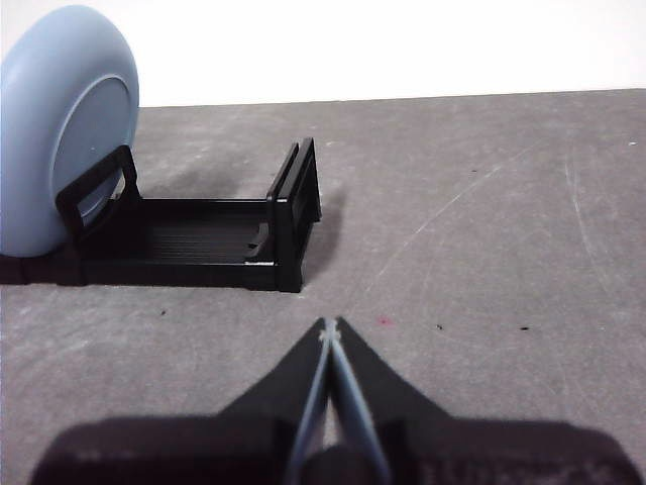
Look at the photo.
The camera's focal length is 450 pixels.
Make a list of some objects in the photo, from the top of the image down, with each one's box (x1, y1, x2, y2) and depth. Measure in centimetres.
light blue bowl: [0, 6, 138, 257], 30.0 cm
black plastic rack: [0, 138, 321, 292], 37.2 cm

